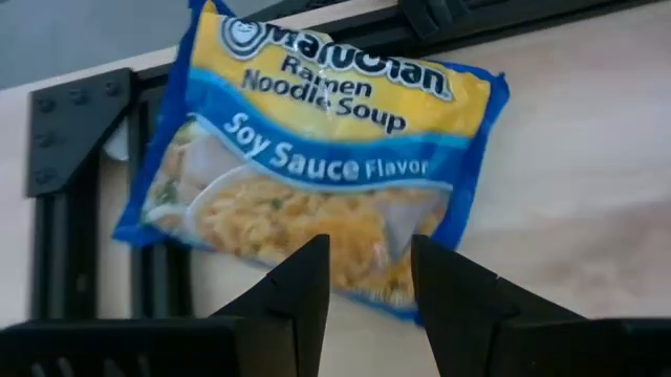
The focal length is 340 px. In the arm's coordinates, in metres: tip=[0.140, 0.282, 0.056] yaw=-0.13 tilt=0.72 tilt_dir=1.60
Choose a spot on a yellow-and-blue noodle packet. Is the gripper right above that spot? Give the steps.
Yellow-and-blue noodle packet: pixel (320, 137)
Going straight down, the gripper lands at: (374, 266)
Gap right in the picture: about -0.020 m
Gap up in the picture: about 0.052 m
Picture right, in the arm's axes = (cos(yaw), sin(yaw)) = (cos(-0.13), sin(-0.13)) = (0.992, -0.130)
Picture up, in the arm's axes = (-sin(yaw), cos(yaw)) = (0.130, 0.992)
Move = gap right * picture right + gap up * picture up = -0.020 * (0.992, -0.130) + 0.052 * (0.130, 0.992) = (-0.013, 0.054) m
New position = tip + move = (0.140, 0.282) + (-0.013, 0.054) = (0.127, 0.336) m
Distance to move = sqrt((-0.013)^2 + 0.054^2) = 0.056 m
Lined up (within 0.02 m)? 0.056 >= 0.02, so no
